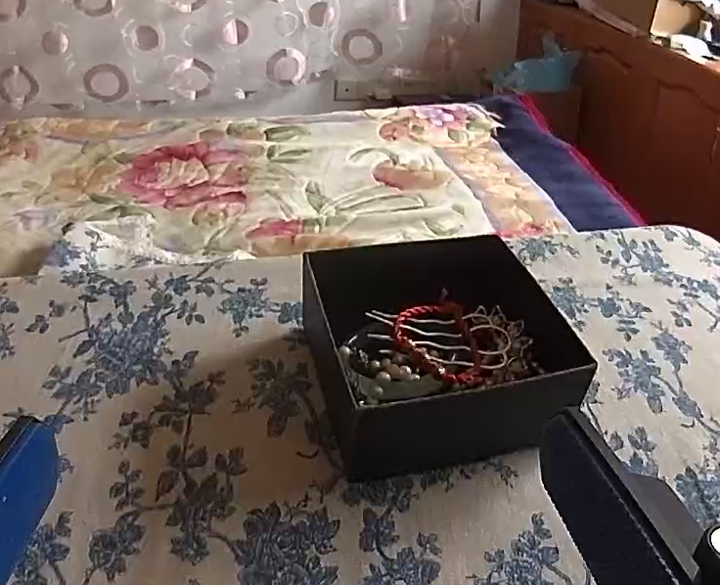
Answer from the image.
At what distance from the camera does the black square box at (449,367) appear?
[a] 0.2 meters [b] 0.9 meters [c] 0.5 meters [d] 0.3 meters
d
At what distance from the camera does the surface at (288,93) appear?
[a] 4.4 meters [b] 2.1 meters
b
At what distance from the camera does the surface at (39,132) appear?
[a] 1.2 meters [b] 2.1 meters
a
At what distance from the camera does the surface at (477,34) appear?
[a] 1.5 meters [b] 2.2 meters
b
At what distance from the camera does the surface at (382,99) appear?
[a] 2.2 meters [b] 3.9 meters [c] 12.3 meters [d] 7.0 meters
a
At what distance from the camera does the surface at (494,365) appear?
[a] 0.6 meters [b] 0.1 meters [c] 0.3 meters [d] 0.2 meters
c
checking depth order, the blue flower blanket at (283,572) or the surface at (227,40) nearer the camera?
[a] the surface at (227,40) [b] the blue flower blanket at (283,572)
b
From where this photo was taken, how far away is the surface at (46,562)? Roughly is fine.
0.2 meters
